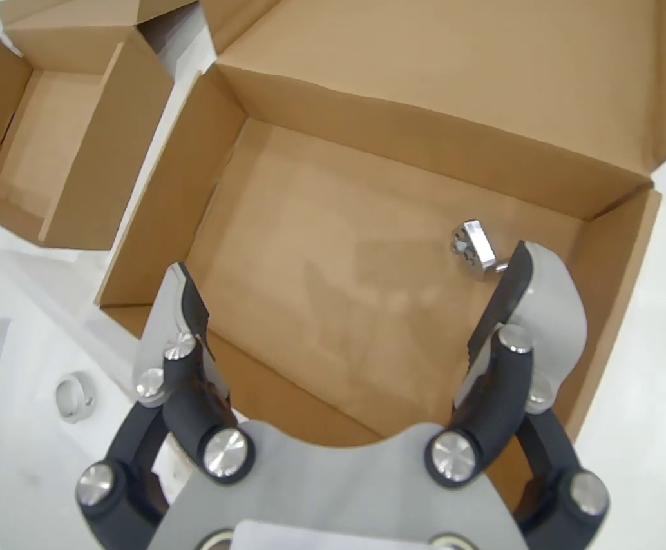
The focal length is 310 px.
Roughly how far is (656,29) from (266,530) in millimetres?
333

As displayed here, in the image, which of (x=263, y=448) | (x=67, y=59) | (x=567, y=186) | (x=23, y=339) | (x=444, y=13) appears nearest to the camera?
(x=263, y=448)

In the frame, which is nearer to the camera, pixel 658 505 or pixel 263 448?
pixel 263 448

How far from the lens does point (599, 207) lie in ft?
0.618

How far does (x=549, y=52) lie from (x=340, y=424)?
28.7 centimetres

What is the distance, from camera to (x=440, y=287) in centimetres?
23.3

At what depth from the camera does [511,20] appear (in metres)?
0.195

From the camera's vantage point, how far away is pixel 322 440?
0.201 meters

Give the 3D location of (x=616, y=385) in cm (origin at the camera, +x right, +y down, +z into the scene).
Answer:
(18.8, 7.3, 20.0)

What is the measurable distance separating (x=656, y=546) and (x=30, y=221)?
63.6 cm

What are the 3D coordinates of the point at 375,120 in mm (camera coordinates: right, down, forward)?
(33, -111, 213)

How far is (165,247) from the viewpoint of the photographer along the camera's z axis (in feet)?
0.890

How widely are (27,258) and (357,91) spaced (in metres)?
0.325

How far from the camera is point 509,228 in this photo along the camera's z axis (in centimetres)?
22.3

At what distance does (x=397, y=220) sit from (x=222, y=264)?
16.3cm

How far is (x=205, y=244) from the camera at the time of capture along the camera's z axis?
0.962ft

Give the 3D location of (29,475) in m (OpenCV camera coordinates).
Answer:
(-0.285, 0.190, 0.279)

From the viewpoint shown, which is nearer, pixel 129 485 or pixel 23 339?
pixel 129 485

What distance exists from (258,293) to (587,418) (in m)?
0.253

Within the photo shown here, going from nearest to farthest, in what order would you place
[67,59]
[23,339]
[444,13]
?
[444,13] → [23,339] → [67,59]

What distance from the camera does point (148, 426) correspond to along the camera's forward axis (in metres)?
0.083

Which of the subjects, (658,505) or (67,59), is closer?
(658,505)

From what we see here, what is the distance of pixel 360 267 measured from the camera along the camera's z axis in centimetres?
25.1
